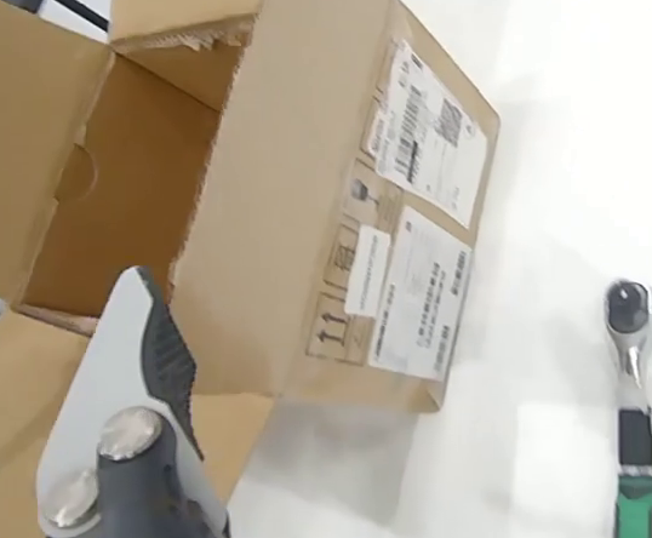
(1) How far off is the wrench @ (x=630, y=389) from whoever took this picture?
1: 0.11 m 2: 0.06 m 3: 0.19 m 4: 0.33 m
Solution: 4
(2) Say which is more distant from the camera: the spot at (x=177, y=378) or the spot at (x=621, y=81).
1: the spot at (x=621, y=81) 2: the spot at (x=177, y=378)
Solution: 1
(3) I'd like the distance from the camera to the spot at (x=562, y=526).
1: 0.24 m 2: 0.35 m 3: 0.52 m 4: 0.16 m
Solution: 2
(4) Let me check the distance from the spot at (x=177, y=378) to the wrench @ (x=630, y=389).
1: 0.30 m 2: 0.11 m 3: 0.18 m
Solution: 1
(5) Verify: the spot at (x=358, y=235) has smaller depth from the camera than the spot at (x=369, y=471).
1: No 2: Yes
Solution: 2
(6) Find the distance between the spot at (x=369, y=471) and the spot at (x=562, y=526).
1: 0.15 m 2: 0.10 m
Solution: 1
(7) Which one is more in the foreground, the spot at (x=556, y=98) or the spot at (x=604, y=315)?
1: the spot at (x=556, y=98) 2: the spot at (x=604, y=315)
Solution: 2
